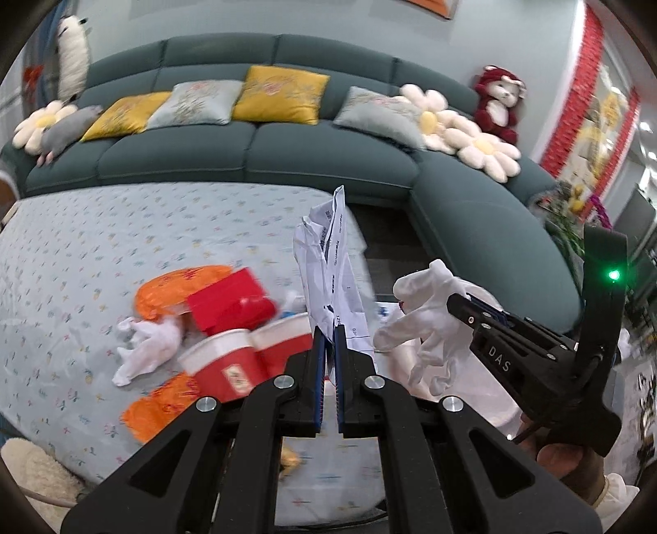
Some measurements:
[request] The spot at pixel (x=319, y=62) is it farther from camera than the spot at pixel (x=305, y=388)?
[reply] yes
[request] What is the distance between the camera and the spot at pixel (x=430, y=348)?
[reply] approx. 20.1 cm
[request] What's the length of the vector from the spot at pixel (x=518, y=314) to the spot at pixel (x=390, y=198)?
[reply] approx. 70.0 cm
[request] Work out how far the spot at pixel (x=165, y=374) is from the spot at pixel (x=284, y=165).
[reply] approx. 80.5 cm
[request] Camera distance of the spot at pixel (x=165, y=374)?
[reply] approx. 22.2 cm
